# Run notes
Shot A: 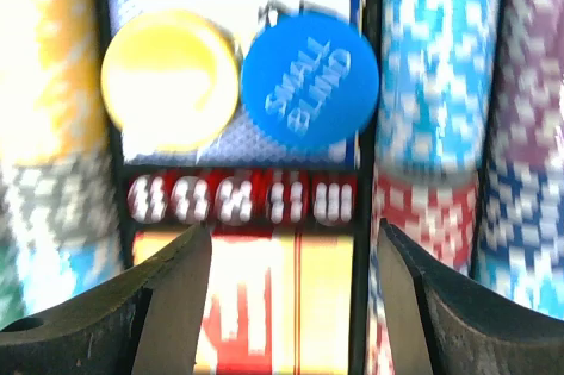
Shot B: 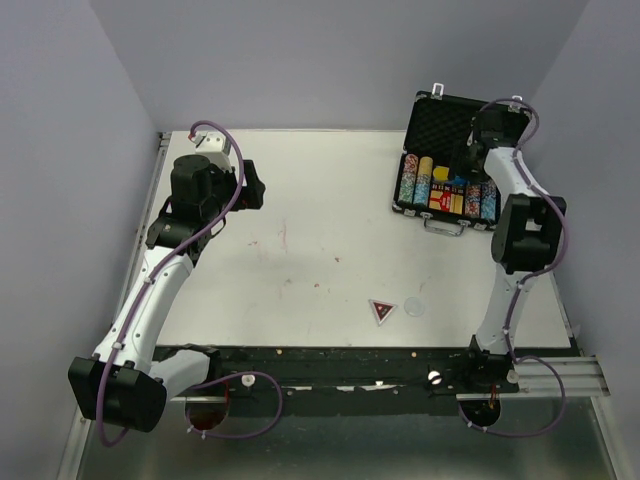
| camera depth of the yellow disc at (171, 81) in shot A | 6.6 inches |
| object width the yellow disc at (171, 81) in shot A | 2.0 inches |
